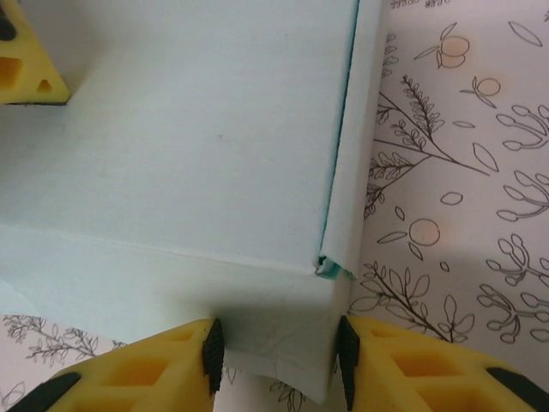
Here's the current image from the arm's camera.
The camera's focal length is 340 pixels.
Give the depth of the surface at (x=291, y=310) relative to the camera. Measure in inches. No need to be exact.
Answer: About 3 inches.
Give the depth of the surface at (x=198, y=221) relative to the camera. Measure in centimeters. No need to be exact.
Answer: 9 centimeters or so.
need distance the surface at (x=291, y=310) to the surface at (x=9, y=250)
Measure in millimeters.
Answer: Best guess: 101 millimeters.
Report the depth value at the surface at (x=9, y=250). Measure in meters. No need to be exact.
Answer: Around 0.11 meters.
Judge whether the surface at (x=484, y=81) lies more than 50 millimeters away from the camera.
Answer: yes
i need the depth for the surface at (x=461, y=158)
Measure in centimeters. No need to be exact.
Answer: 11 centimeters from the camera.
